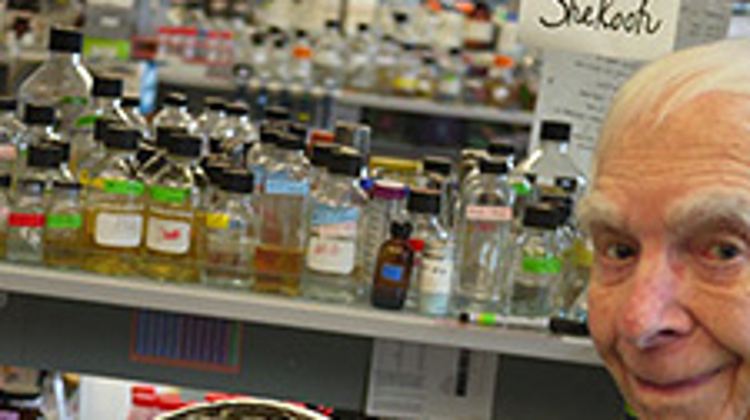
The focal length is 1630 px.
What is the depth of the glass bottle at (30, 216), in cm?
256.6
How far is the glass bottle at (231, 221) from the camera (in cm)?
252.0
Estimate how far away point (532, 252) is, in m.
2.529
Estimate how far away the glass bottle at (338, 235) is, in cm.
249.2
